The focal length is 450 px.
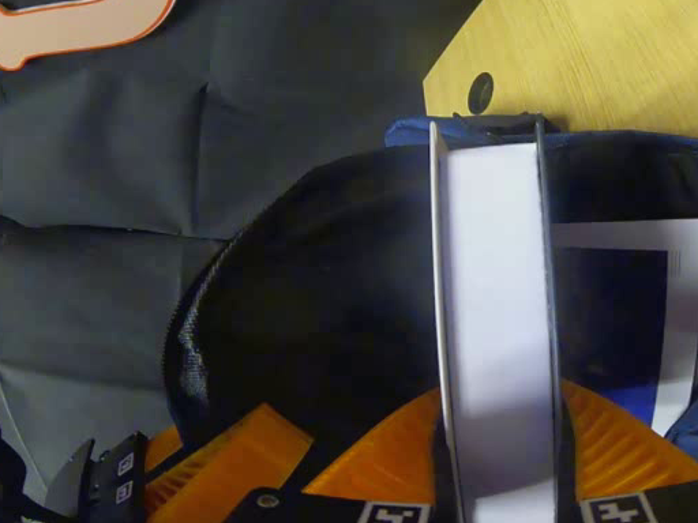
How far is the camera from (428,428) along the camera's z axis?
0.125m

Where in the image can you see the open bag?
(346, 300)

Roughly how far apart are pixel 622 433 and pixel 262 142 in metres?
0.699

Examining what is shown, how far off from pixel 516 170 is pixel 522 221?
0.019 metres

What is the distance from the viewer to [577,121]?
31.1cm

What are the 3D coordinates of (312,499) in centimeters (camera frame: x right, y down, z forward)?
(-1.2, 5.8, 8.2)

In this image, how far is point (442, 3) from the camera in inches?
17.66

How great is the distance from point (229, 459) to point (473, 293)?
0.307ft

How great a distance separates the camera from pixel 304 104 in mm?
642

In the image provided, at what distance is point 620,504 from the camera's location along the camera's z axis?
62 millimetres

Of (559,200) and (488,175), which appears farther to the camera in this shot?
(559,200)

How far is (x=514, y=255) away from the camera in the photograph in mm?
124

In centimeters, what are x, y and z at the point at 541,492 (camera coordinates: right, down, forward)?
(5.3, 8.7, 11.3)

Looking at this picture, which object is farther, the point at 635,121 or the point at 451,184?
the point at 635,121

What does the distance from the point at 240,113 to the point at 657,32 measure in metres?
0.592

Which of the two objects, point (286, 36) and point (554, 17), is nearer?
point (554, 17)

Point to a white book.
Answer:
(494, 313)

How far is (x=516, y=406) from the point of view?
0.119m

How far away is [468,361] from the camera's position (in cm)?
12.6
